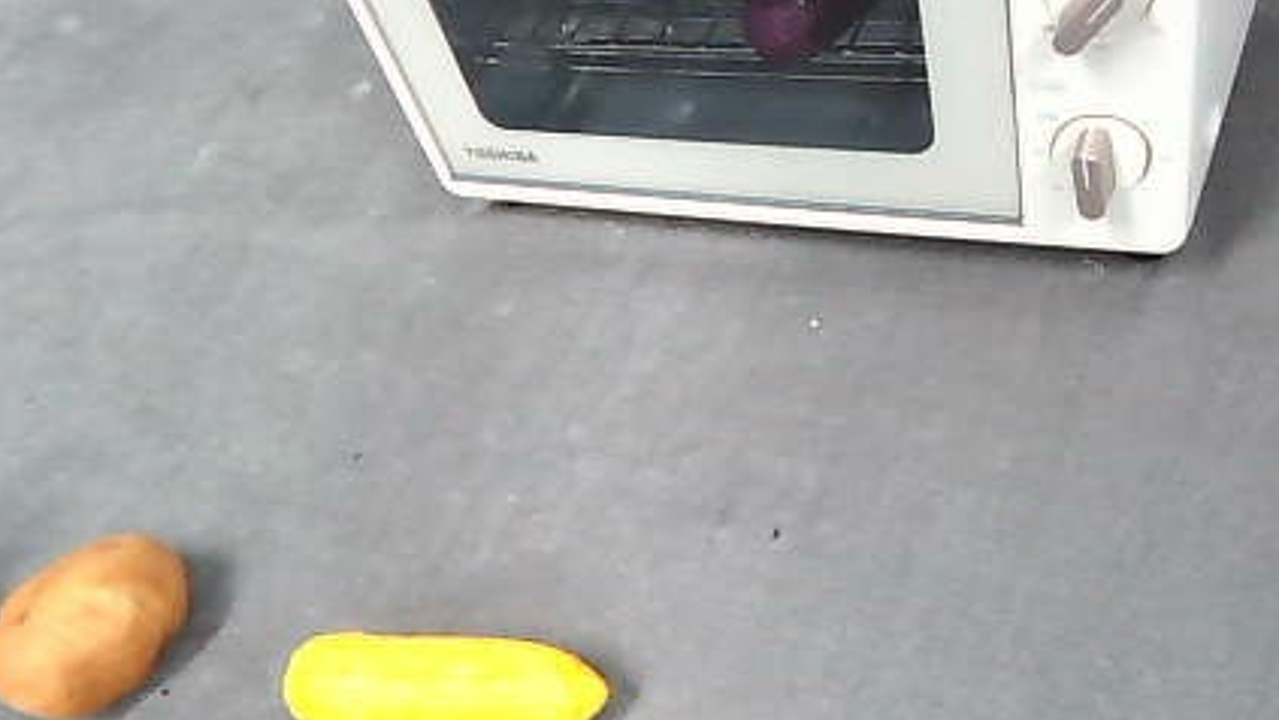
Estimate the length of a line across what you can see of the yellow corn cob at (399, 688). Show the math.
Real size ≈ 13.1 cm
Edges: (282, 688), (606, 688)
Apparent size = 606 − 282 = 324 px
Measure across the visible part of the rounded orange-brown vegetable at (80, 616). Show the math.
Real size ≈ 6.5 cm
Edges: (47, 566), (131, 692)
Apparent size = √((131 − 47)² + (692 − 566)²) = 151 px
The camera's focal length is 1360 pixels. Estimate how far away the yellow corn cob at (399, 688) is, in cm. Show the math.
Depth = focal length × real size / apparent size = 1360 × 13.1 / 324 = 55.0 cm
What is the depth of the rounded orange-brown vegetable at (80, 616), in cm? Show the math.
Depth = focal length × real size / apparent size = 1360 × 6.5 / 151 = 58.5 cm
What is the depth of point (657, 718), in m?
0.534
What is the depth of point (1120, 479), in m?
0.536
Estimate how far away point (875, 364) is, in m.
0.601
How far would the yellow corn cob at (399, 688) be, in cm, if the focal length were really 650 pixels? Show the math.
Depth = focal length × real size / apparent size = 650 × 13.1 / 324 = 26.3 cm
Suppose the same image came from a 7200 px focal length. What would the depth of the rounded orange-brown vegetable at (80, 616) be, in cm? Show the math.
Depth = focal length × real size / apparent size = 7200 × 6.5 / 151 = 309.9 cm
